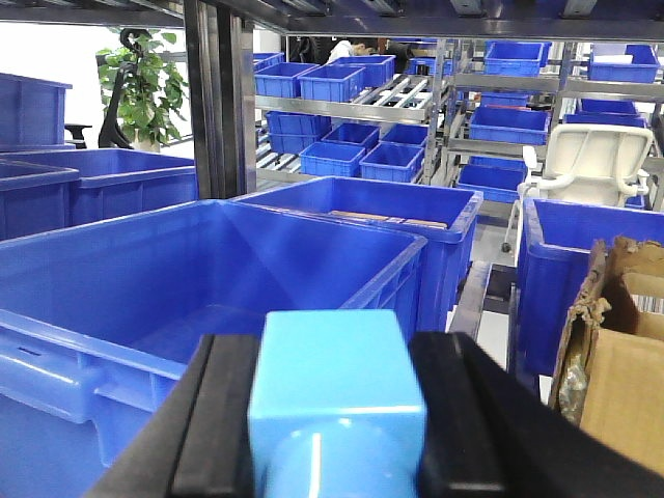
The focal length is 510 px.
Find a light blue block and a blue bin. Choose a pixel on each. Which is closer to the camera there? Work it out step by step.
Light blue block: at (337, 410), depth: about 8.1 cm
Blue bin: at (399, 201), depth: about 105.0 cm
Comparison: 8.1 < 105.0
Closer to the camera: light blue block
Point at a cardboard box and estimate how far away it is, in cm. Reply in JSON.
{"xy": [607, 389], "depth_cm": 31.2}
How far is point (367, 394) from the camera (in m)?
0.085
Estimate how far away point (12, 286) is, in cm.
44.0
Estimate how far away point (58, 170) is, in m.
0.768
